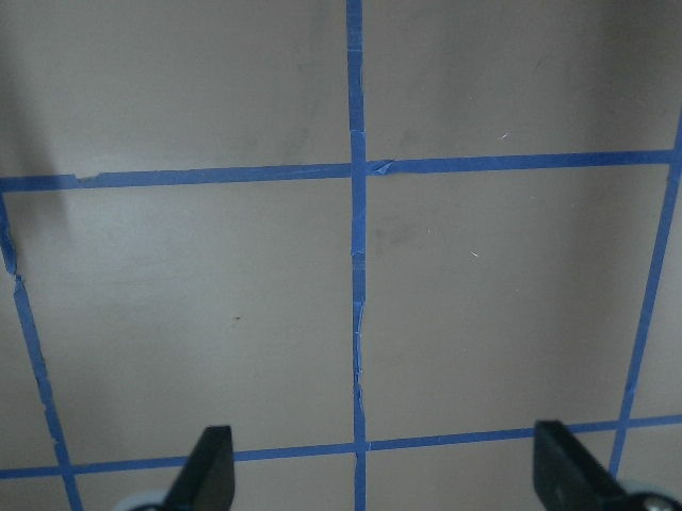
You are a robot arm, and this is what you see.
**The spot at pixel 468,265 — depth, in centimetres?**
37.3 cm

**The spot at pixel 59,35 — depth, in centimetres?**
29.7 cm

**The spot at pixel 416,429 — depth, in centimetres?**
42.2 cm

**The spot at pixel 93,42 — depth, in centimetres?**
30.0 cm

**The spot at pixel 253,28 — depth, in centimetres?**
30.5 cm

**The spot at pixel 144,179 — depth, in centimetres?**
33.0 cm

